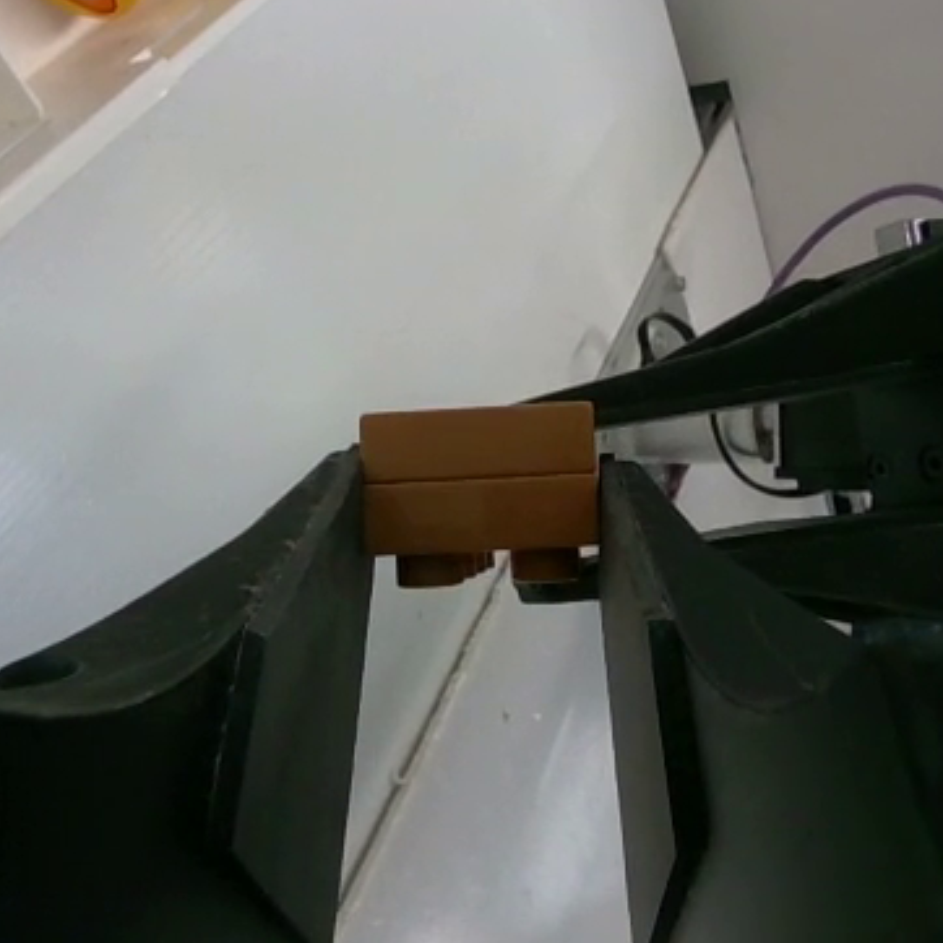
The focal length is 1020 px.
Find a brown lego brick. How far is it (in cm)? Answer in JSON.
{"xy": [412, 446], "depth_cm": 13.7}
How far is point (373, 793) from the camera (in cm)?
38.3
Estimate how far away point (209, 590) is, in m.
0.094
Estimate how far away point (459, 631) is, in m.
0.439
